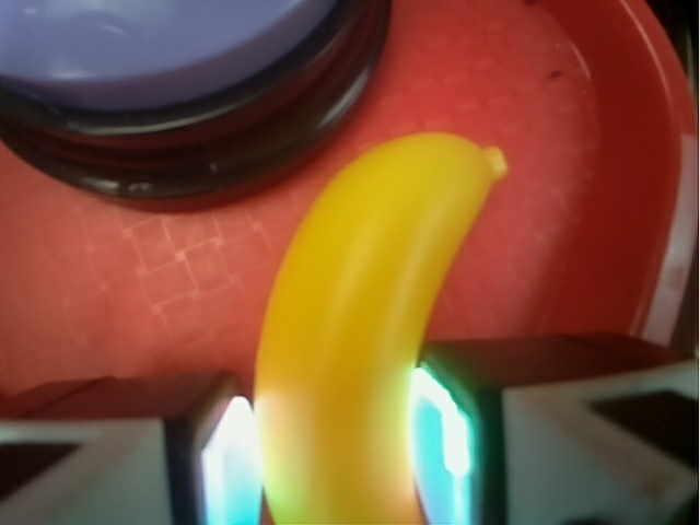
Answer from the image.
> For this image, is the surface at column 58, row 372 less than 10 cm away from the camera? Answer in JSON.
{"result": true}
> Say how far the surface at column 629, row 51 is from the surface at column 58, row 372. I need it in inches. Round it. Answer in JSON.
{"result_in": 6}
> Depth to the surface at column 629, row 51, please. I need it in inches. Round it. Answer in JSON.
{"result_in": 3}
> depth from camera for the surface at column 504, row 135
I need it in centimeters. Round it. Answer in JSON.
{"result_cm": 8}
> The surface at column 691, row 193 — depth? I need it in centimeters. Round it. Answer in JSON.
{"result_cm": 7}
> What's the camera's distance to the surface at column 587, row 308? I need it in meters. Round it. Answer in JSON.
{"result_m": 0.07}
